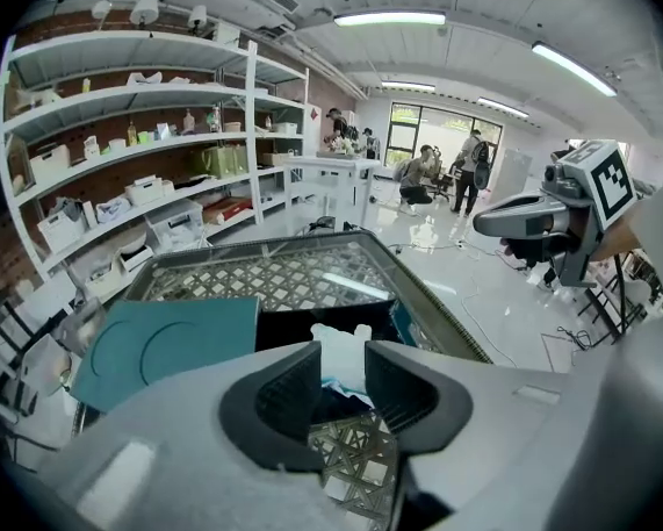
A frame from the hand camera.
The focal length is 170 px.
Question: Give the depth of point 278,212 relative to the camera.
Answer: 236.1 centimetres.

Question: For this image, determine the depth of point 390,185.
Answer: 432.1 centimetres.

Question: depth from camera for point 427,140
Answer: 428.6 centimetres.

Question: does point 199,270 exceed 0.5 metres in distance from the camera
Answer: No.

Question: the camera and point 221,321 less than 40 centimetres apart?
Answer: Yes.

